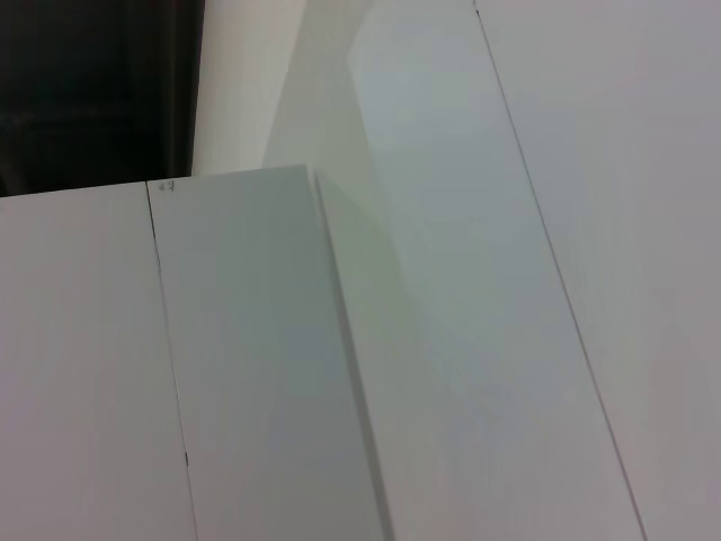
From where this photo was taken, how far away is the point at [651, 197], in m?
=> about 0.582 metres
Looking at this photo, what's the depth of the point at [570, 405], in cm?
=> about 72.0 centimetres
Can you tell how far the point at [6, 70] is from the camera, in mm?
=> about 3501 millimetres
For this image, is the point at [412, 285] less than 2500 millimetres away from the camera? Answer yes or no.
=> yes
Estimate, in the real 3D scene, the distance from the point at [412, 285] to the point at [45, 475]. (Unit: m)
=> about 0.833 metres
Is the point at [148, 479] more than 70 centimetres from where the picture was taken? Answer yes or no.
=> yes
